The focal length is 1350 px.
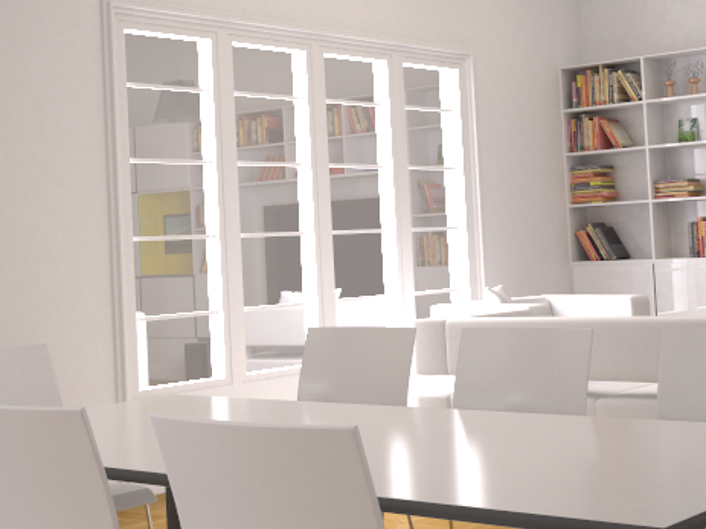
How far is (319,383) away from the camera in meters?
4.80

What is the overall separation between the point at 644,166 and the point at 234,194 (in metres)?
3.95

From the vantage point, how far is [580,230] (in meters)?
10.3

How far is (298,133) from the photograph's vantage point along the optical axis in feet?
25.9

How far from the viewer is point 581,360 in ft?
13.7

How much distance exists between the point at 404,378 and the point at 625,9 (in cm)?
645

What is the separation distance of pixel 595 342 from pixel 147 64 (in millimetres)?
2747

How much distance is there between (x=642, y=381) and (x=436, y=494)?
325cm

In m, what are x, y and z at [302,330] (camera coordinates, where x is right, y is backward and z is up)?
(-0.29, -7.89, -0.38)

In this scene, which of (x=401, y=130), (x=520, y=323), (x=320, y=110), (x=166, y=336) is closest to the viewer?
(x=520, y=323)

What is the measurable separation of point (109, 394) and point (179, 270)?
0.82 meters

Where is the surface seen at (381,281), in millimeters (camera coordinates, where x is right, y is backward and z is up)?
(178, -8506, -102)

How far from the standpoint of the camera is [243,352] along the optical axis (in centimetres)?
743

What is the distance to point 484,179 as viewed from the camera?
937cm

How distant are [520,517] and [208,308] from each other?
4.94 metres

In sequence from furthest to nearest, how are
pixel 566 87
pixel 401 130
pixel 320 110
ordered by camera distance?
pixel 566 87
pixel 401 130
pixel 320 110

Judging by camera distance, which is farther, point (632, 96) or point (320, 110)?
point (632, 96)

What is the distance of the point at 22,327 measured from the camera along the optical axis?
6244 millimetres

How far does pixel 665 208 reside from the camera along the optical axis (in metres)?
10.0

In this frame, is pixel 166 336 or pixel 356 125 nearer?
pixel 166 336

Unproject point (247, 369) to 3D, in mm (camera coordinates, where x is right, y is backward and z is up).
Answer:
(-585, -7517, -581)

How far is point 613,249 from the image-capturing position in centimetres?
1011

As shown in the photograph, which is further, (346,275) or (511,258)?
(511,258)
